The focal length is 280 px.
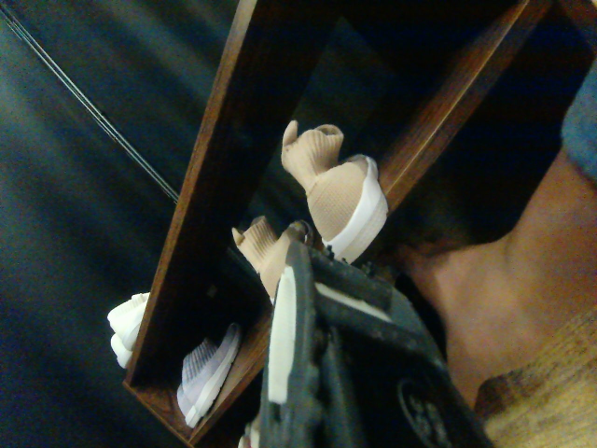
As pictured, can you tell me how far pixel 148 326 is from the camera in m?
0.288

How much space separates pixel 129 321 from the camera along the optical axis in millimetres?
329

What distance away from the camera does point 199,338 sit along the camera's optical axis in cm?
36.1

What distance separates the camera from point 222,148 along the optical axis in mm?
219

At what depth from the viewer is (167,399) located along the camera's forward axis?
1.129ft

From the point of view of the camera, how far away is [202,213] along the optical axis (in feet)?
0.824

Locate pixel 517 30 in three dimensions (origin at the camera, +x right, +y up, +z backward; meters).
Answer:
(0.122, 0.089, -0.133)

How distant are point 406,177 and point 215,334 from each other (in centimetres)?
31.6

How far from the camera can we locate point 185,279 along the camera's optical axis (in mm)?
299

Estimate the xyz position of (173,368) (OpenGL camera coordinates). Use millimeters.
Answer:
(-140, -216, -362)

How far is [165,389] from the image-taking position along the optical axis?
1.152ft

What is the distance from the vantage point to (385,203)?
0.545ft

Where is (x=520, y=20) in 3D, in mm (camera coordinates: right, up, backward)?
(122, 94, -131)
